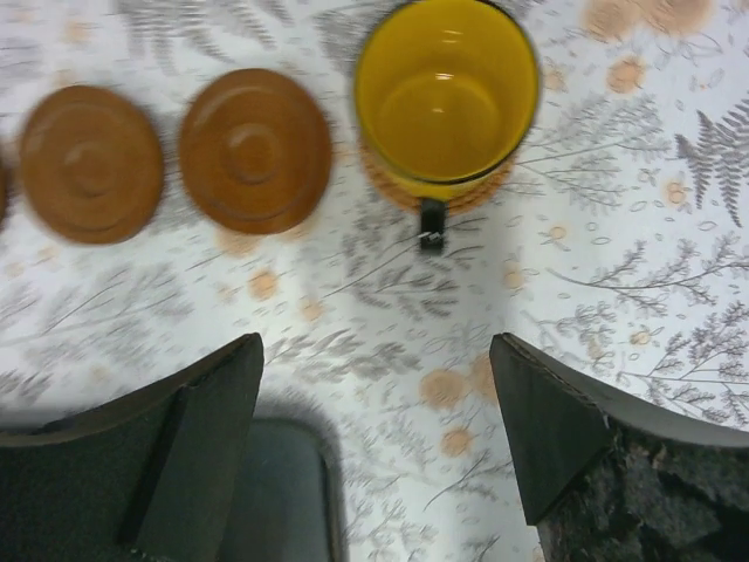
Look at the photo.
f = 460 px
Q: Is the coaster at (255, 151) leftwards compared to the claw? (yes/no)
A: yes
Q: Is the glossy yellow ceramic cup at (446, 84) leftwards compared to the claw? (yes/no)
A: no
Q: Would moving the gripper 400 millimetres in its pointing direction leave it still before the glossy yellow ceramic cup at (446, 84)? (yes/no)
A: no
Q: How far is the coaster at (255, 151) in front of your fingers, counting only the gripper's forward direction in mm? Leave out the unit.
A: 185
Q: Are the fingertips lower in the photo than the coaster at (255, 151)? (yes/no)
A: yes
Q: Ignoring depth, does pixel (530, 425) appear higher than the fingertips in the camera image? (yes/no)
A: no
